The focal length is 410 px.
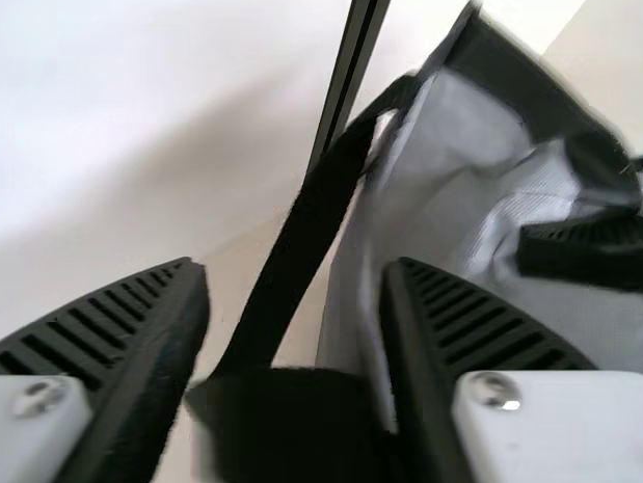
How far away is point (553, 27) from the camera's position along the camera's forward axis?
60.8 cm

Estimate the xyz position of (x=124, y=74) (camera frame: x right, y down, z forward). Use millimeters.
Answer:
(-102, -86, 206)

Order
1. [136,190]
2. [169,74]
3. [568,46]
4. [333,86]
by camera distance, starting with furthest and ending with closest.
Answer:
[568,46] → [333,86] → [136,190] → [169,74]

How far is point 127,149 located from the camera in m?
0.25

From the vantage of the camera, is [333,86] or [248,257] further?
[248,257]

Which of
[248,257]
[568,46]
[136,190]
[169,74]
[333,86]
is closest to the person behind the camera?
[169,74]

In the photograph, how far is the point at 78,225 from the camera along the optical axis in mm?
273

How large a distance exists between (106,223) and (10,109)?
0.12 meters

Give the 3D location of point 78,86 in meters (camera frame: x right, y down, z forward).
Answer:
(-0.119, -0.076, 0.195)

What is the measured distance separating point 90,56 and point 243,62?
0.09m

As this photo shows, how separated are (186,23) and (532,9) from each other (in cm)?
47.7

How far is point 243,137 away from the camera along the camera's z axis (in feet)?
1.04

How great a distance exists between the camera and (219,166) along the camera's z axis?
0.33 m

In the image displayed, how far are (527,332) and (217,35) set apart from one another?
220 mm

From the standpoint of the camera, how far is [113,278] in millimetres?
356

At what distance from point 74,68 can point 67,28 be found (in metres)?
0.02

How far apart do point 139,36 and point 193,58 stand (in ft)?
0.12

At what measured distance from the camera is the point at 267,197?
431 millimetres

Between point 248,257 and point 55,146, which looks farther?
point 248,257

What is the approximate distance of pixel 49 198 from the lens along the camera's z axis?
0.782ft

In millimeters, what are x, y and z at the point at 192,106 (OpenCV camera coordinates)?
(-82, -86, 255)

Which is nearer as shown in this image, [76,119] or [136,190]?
[76,119]

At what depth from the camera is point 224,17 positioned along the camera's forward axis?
21.9 centimetres
